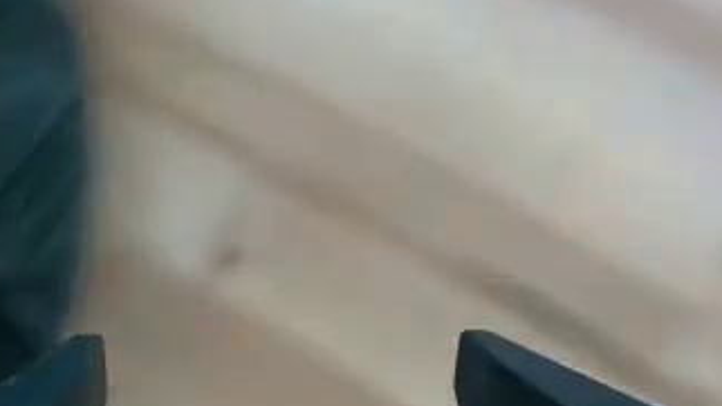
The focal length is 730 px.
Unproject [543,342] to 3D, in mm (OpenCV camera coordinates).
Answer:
(46, 36, 199)

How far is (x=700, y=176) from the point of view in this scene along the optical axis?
205 mm

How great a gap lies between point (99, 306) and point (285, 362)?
0.05 m

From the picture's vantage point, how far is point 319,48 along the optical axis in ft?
0.65

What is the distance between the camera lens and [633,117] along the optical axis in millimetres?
205

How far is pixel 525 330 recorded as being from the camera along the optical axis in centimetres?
19.8

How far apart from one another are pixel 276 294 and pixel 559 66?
0.10 meters

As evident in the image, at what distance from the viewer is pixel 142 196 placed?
19.2 centimetres

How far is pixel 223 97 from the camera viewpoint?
196 mm

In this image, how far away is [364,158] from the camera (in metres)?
0.20

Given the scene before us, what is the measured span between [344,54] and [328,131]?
21mm

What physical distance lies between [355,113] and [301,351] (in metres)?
0.07

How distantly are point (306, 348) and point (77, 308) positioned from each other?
63 millimetres

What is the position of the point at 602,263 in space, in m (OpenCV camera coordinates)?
(0.061, 0.016, 0.201)

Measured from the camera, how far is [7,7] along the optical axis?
191 millimetres

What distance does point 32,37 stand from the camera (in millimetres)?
191

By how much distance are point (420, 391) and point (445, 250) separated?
38 millimetres

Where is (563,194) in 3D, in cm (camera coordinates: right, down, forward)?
(5.1, -0.2, 20.2)
